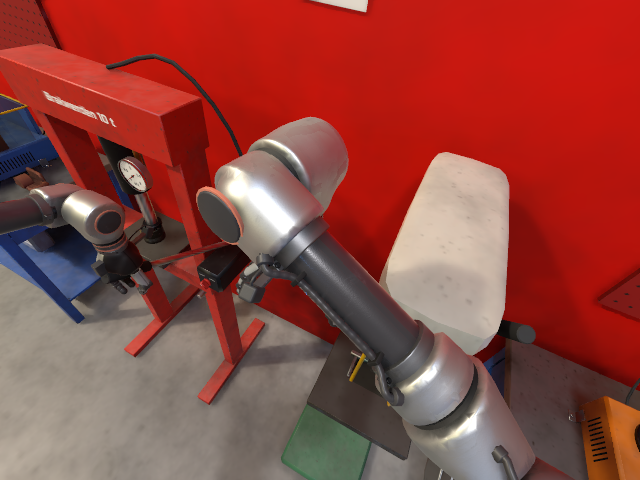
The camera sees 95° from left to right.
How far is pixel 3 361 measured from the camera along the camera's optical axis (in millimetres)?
1698

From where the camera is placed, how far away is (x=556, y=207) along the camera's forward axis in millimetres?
841

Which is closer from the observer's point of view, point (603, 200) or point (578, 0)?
point (578, 0)

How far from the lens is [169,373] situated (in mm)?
1750

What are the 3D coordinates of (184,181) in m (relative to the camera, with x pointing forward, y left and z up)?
(0.826, 0.380, 0.164)

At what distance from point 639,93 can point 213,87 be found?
121.3 centimetres

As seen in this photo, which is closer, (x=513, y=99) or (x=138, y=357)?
(x=513, y=99)

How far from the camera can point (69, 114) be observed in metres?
0.834

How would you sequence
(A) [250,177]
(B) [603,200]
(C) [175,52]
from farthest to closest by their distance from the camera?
1. (C) [175,52]
2. (B) [603,200]
3. (A) [250,177]

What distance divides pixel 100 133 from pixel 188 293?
1466 mm

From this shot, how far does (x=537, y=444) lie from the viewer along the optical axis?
0.911 metres

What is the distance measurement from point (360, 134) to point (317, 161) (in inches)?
30.73

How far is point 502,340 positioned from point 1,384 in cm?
257.9

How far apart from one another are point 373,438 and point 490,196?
2.261 feet

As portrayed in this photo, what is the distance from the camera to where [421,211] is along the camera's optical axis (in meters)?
0.585

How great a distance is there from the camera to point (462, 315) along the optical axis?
16.99 inches

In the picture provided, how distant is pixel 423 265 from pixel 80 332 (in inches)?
88.02

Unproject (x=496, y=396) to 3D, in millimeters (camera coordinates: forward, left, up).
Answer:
(220, -132, -117)

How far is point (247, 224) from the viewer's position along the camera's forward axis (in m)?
0.213

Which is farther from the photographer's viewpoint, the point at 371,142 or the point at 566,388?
the point at 566,388

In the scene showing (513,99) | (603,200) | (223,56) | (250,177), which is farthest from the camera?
(223,56)

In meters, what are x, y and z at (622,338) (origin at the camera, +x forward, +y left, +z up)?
(1.003, -1.029, -0.335)

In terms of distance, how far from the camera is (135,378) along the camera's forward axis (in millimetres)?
1712
